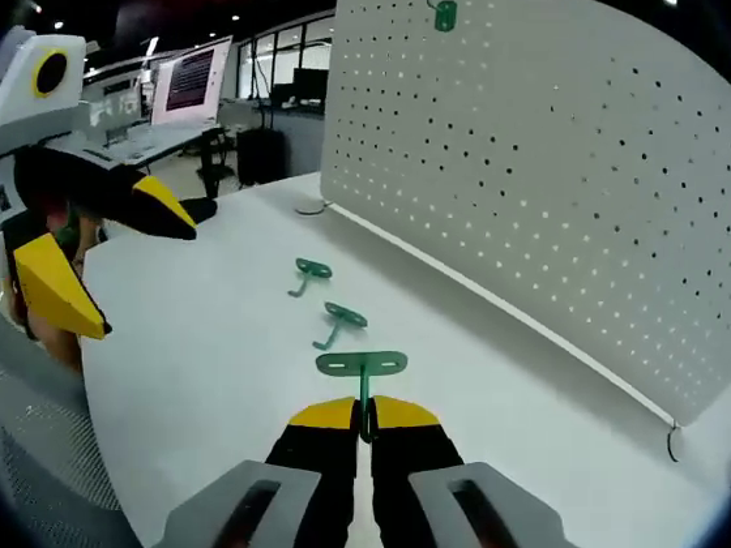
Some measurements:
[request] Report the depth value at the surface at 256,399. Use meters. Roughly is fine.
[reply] 0.19 m.
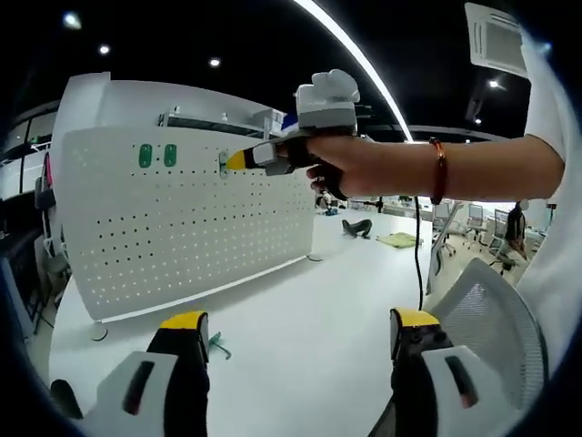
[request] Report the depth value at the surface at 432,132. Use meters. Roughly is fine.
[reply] 3.80 m.
